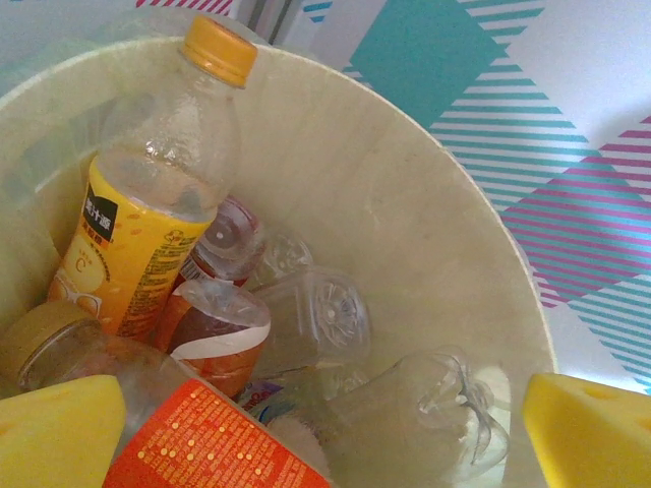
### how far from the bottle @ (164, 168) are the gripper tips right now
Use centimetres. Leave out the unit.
13.3

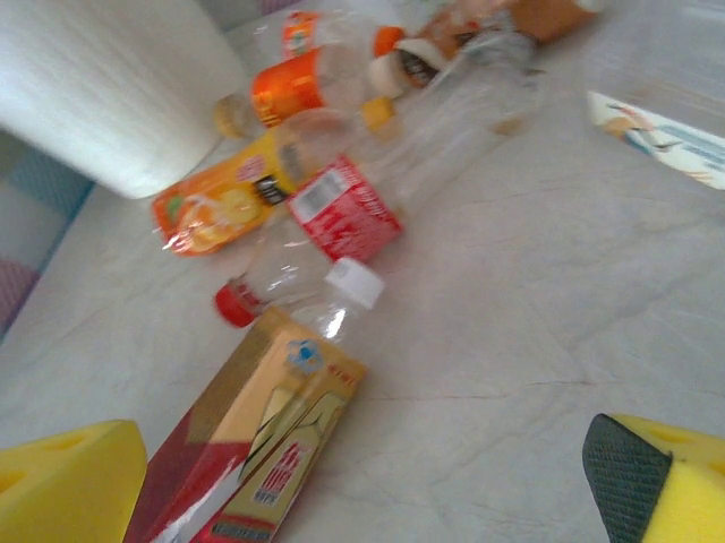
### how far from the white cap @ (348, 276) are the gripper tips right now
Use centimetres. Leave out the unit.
15.0

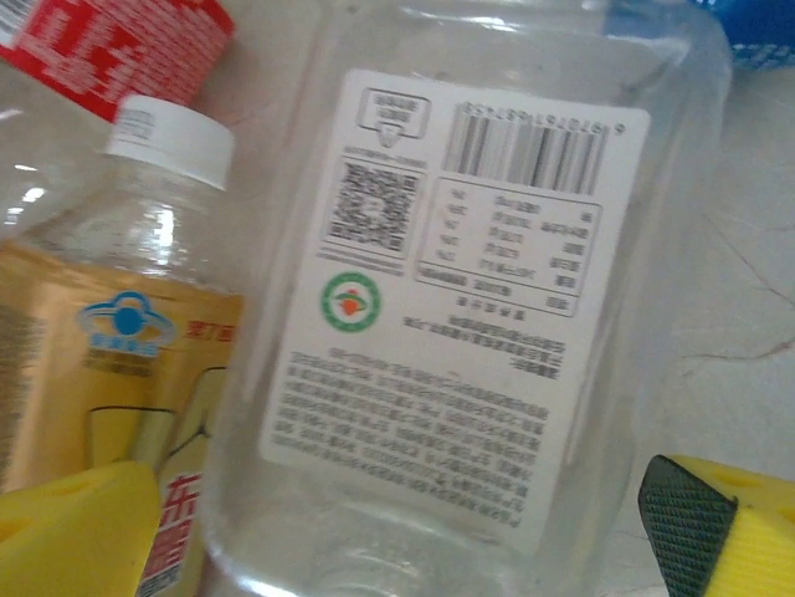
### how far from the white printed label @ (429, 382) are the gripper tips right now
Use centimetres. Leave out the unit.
2.0

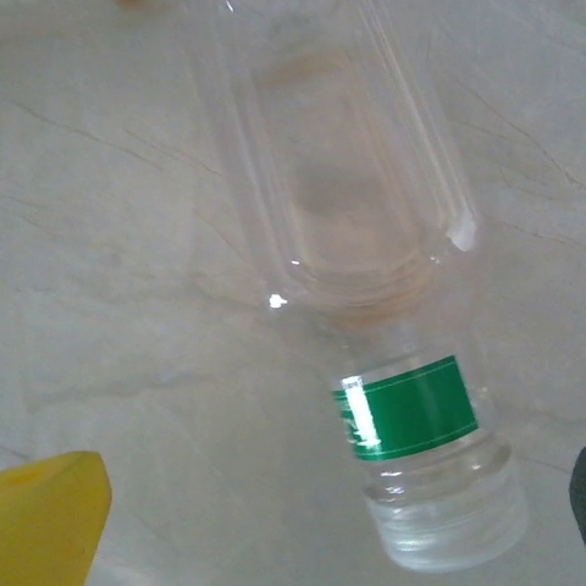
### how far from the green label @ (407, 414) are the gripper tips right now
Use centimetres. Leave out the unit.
2.5

